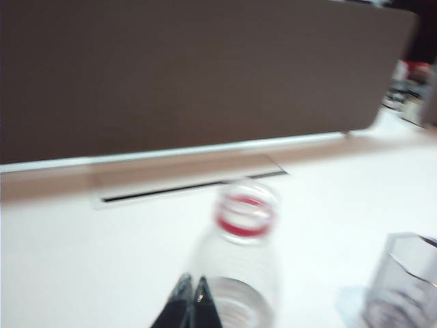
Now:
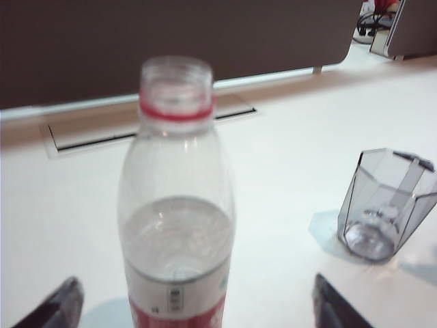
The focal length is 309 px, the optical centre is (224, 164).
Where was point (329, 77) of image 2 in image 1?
[359, 142]
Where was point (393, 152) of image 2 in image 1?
[422, 238]
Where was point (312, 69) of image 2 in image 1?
[340, 134]
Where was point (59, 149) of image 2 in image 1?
[104, 201]
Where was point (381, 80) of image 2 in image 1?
[410, 149]
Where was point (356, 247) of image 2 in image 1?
[379, 326]
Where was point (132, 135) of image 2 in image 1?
[170, 190]
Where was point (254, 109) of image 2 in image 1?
[284, 171]
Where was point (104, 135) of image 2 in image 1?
[145, 189]
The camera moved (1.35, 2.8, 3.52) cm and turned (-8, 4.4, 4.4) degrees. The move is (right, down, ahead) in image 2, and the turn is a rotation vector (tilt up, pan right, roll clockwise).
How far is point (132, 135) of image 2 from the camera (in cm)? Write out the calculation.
Match in image 1: (170, 190)
Lens distortion: small
With the camera's turn undone = (170, 190) rotated by (8, -4.4, -4.4) degrees = (146, 152)
Parallax in y = 152 - 135 = 17 px
Pixels from centre = 152 - 164 = -12 px
Depth = (focal length * move down - pixels from centre * move ahead) / parallax = (309 * 2.8 - (-12) * 3.52) / 17 = (865.2 - (-42.24)) / 17 = 907.44 / 17 = 53.4 cm
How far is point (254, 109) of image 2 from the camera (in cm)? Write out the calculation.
Match in image 1: (284, 171)
Lens distortion: small
With the camera's turn undone = (284, 171) rotated by (8, -4.4, -4.4) degrees = (259, 124)
Parallax in y = 124 - 109 = 15 px
Pixels from centre = 124 - 164 = -40 px
Depth = (focal length * move down - pixels from centre * move ahead) / parallax = (309 * 2.8 - (-40) * 3.52) / 15 = (865.2 - (-140.8)) / 15 = 1006 / 15 = 67.1 cm
